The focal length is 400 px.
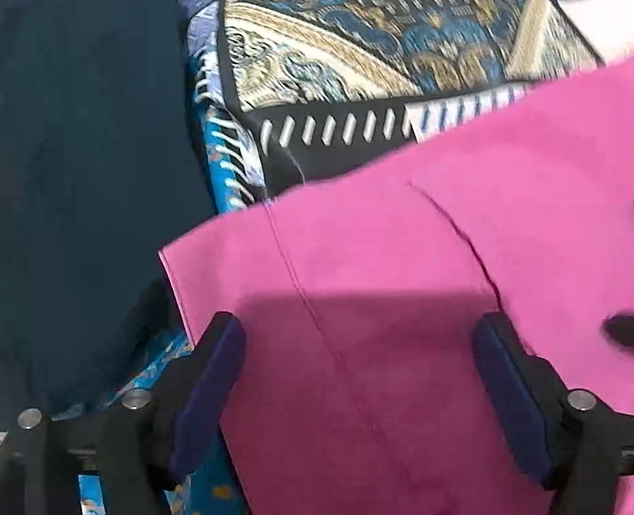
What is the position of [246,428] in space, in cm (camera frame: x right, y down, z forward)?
(-2.0, 4.8, 10.4)

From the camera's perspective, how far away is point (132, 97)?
0.164 m

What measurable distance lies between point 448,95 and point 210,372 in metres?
0.171

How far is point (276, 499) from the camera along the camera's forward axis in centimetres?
9.5

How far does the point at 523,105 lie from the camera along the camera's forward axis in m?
0.172

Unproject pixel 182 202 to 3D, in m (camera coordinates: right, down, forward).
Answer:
(-0.052, -0.020, 0.147)

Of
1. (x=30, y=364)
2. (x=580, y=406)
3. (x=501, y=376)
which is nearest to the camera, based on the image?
(x=580, y=406)

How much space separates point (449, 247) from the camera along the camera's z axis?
128 millimetres

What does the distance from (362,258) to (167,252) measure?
63 mm

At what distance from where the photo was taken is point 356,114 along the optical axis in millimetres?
173

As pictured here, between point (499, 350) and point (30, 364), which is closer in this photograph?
point (499, 350)

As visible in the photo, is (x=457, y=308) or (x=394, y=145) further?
(x=394, y=145)

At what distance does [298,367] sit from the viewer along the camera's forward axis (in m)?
0.110

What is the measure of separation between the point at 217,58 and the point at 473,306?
0.160 m

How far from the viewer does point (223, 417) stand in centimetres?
10.6

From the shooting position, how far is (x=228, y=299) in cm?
11.9

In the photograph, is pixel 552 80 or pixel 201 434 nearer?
pixel 201 434

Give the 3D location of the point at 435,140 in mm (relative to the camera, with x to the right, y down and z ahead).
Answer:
(51, -51, 164)

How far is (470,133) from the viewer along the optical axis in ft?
0.540

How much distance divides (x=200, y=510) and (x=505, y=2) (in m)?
0.302

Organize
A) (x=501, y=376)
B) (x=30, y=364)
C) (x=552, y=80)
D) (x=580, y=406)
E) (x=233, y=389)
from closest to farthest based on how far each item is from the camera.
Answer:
(x=580, y=406), (x=501, y=376), (x=233, y=389), (x=30, y=364), (x=552, y=80)

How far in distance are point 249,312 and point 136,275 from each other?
2.17 inches

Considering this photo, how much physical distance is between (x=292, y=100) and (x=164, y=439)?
0.145 m
